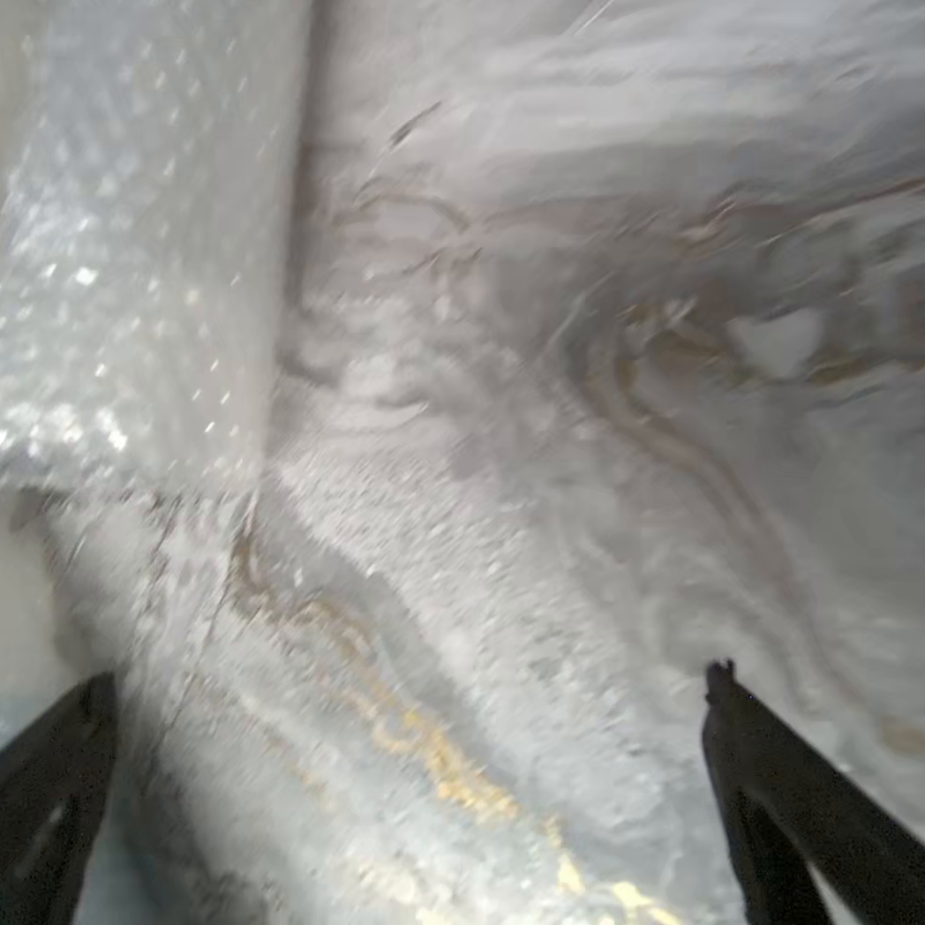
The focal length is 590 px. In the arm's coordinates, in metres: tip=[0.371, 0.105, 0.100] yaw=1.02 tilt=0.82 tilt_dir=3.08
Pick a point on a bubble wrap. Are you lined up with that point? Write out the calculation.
Bubble wrap: pixel (28, 209)
Where the gripper would land if it went straight down: (560, 643)
Error right in the picture ≈ -0.137 m
Error up in the picture ≈ 0.119 m
Picture right, in the arm's axes = (cos(yaw), sin(yaw)) = (cos(1.02), sin(1.02)) = (0.523, 0.852)
Picture up, in the arm's axes = (-sin(yaw), cos(yaw)) = (-0.852, 0.523)
Move = error right · picture right + error up · picture up = -0.137 · (0.523, 0.852) + 0.119 · (-0.852, 0.523) = (-0.173, -0.054) m
Goal = tip + move = (0.371, 0.105) + (-0.173, -0.054) = (0.198, 0.051) m
Distance to move = √((-0.173)² + (-0.054)²) = 0.181 m
Lined up (within 0.02 m)? 0.181 ≥ 0.02, so no
